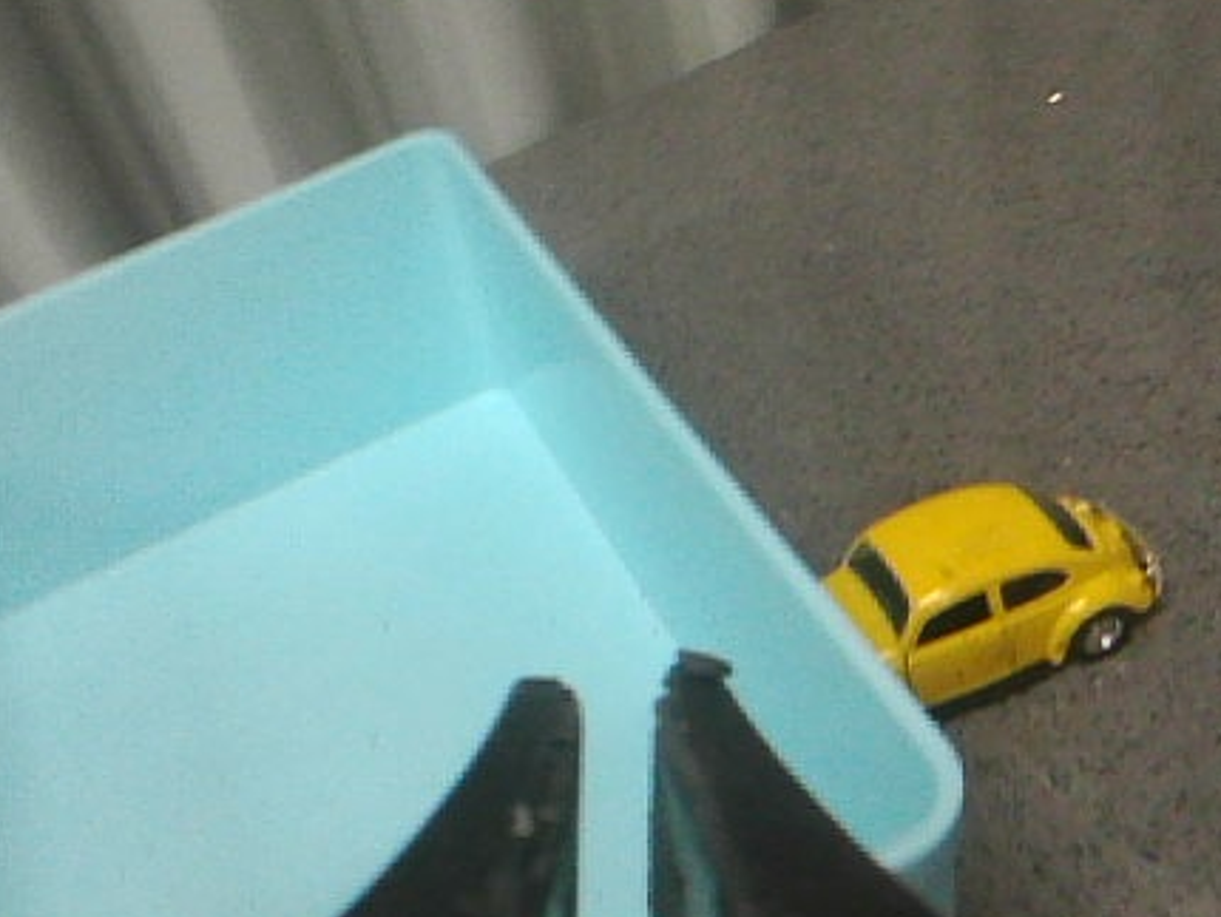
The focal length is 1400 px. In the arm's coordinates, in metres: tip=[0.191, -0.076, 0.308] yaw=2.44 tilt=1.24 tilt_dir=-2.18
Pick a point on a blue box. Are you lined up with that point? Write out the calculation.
Blue box: at (120, 608)
Where the gripper would land if lowered vertically: below the image
Error right in the image ≈ -0.207 m
Error up in the image ≈ 0.254 m
Image right, in the arm's axes = (cos(yaw), sin(yaw)) = (cos(2.44), sin(2.44)) = (-0.764, 0.645)
Image up, in the arm's axes = (-sin(yaw), cos(yaw)) = (-0.645, -0.764)
Move = error right * image right + error up * image up = -0.207 * (-0.764, 0.645) + 0.254 * (-0.645, -0.764) = (-0.006, -0.328) m
Goal = tip + move = (0.191, -0.076) + (-0.006, -0.328) = (0.185, -0.404) m
Distance to move = sqrt((-0.006)^2 + (-0.328)^2) = 0.328 m
Lined up (within 0.02 m)? 0.328 >= 0.02, so no
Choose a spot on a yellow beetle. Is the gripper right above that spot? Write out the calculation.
Yellow beetle: at (978, 586)
Where the gripper would land if lowered vertically: below the image
Error right in the image ≈ 0.061 m
Error up in the image ≈ 0.174 m
Image right, in the arm's axes = (cos(yaw), sin(yaw)) = (cos(2.44), sin(2.44)) = (-0.764, 0.645)
Image up, in the arm's axes = (-sin(yaw), cos(yaw)) = (-0.645, -0.764)
Move = error right * image right + error up * image up = 0.061 * (-0.764, 0.645) + 0.174 * (-0.645, -0.764) = (-0.159, -0.094) m
Goal = tip + move = (0.191, -0.076) + (-0.159, -0.094) = (0.032, -0.170) m
Distance to move = sqrt((-0.159)^2 + (-0.094)^2) = 0.185 m
Lined up (within 0.02 m)? 0.185 >= 0.02, so no
